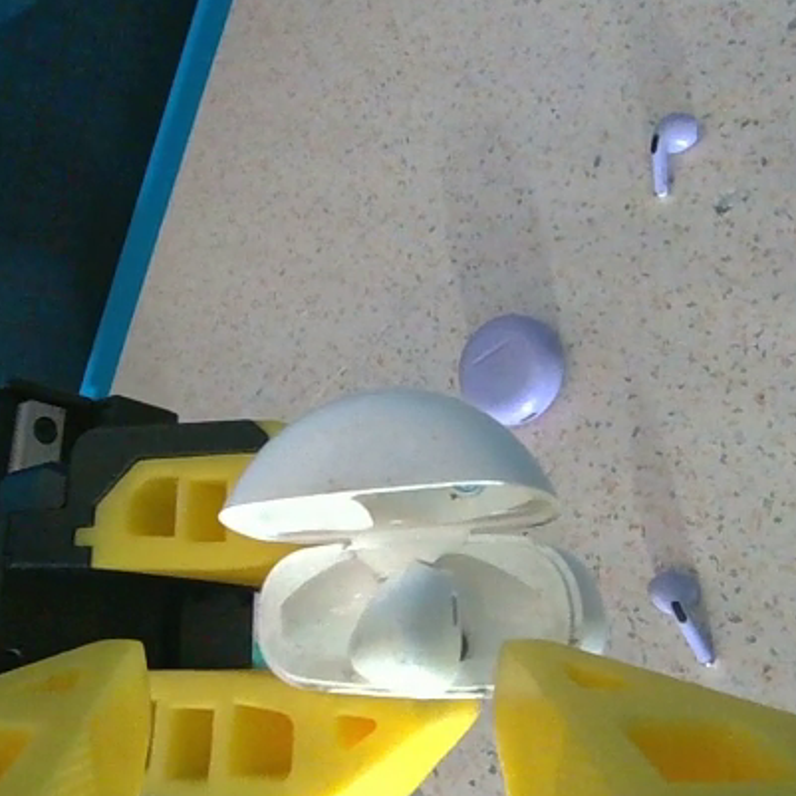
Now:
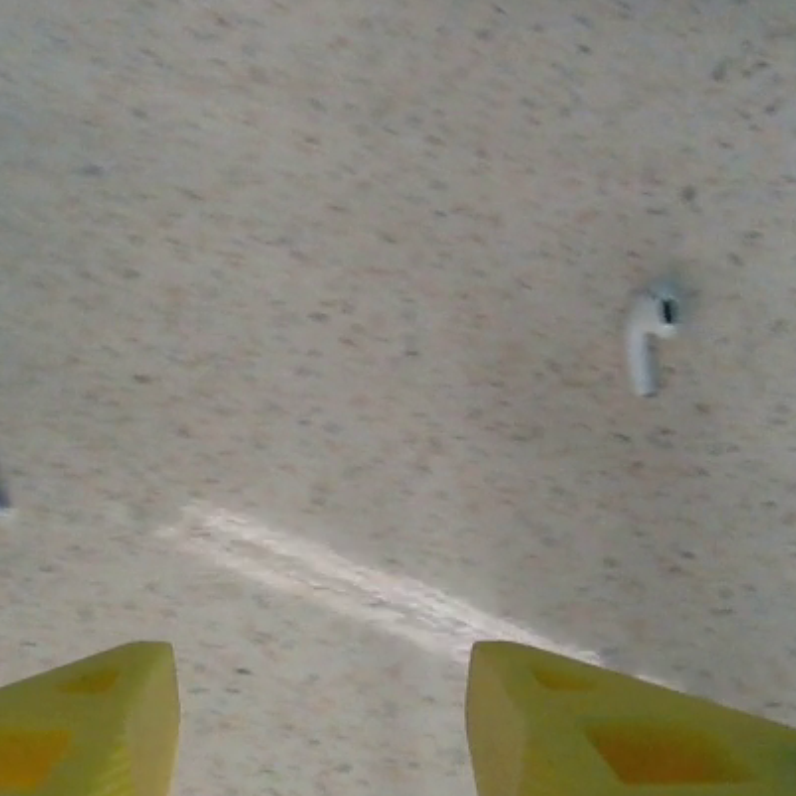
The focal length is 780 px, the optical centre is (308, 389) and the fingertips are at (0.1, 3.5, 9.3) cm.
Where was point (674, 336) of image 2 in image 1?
out of view
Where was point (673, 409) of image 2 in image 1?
out of view
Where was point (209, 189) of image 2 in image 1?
out of view
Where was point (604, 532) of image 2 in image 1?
out of view
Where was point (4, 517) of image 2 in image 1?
[711, 670]
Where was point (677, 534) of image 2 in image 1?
out of view
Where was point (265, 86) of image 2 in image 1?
out of view
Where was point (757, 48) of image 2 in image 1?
out of view
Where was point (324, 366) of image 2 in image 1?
out of view
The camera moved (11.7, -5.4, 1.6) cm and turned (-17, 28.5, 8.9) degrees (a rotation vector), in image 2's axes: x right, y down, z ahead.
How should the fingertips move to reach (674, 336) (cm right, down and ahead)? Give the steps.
Match in image 1: out of view, so can't triangulate
Estimated depth ≈ 21.2 cm
Right of the camera = (x - centre x) × depth / focal length = (674 - 308) × 21.2 / 780 = 9.9 cm
Down from the camera = (y - centre y) × depth / focal length = (336 - 389) × 21.2 / 780 = -1.4 cm
From the fingertips = (right, down, depth) - fingertips = (9.9, -1.4, 21.2) - (0.1, 3.5, 9.3) = (9.8, -4.9, 11.9) cm
If I closed now, would that point be between the fingertips? no
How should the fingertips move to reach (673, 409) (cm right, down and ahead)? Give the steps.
Match in image 1: out of view, so can't triangulate
Estimated depth ≈ 21.5 cm
Right of the camera = (x - centre x) × depth / focal length = (673 - 308) × 21.5 / 780 = 10.1 cm
Down from the camera = (y - centre y) × depth / focal length = (409 - 389) × 21.5 / 780 = 0.6 cm
From the fingertips = (right, down, depth) - fingertips = (10.1, 0.6, 21.5) - (0.1, 3.5, 9.3) = (10.0, -2.9, 12.2) cm
If I closed now, would that point be between the fingertips? no
